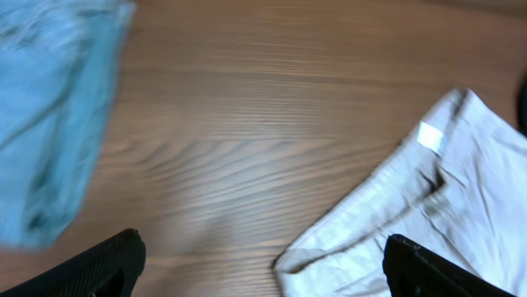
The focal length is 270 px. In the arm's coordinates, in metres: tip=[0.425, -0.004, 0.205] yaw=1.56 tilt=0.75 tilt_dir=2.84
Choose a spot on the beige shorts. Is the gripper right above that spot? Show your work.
Beige shorts: at (441, 196)
Where the gripper would land: (212, 225)
Error right in the picture ≈ 0.327 m
Error up in the picture ≈ 0.041 m
Picture right, in the arm's axes = (cos(yaw), sin(yaw)) = (cos(1.56), sin(1.56)) = (0.011, 1.000)
Picture up, in the arm's axes = (-sin(yaw), cos(yaw)) = (-1.000, 0.011)
Move = error right × picture right + error up × picture up = 0.327 × (0.011, 1.000) + 0.041 × (-1.000, 0.011) = (-0.037, 0.327) m
New position = tip + move = (0.425, -0.004) + (-0.037, 0.327) = (0.388, 0.323) m
Distance to move = √((-0.037)² + 0.327²) = 0.329 m
Lined up (within 0.02 m)? 0.329 ≥ 0.02, so no
